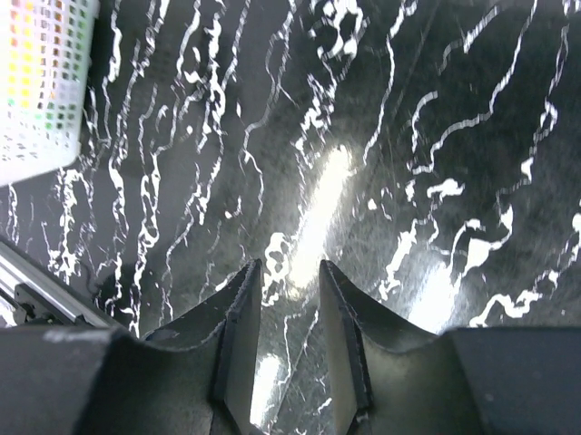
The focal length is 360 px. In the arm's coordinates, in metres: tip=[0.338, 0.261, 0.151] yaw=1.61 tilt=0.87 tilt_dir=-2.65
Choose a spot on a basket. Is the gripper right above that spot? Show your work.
Basket: at (45, 33)
Spot straight below the gripper: (376, 227)
Gap right in the image: about -0.300 m
Gap up in the image: about 0.177 m
Image right, in the arm's axes = (cos(yaw), sin(yaw)) = (cos(1.61), sin(1.61)) = (-0.039, 0.999)
Image up, in the arm's axes = (-sin(yaw), cos(yaw)) = (-0.999, -0.039)
Move = gap right * image right + gap up * image up = -0.300 * (-0.039, 0.999) + 0.177 * (-0.999, -0.039) = (-0.165, -0.307) m
New position = tip + move = (0.338, 0.261) + (-0.165, -0.307) = (0.173, -0.046) m
Distance to move = sqrt((-0.165)^2 + (-0.307)^2) = 0.349 m
Lined up (within 0.02 m)? 0.349 >= 0.02, so no
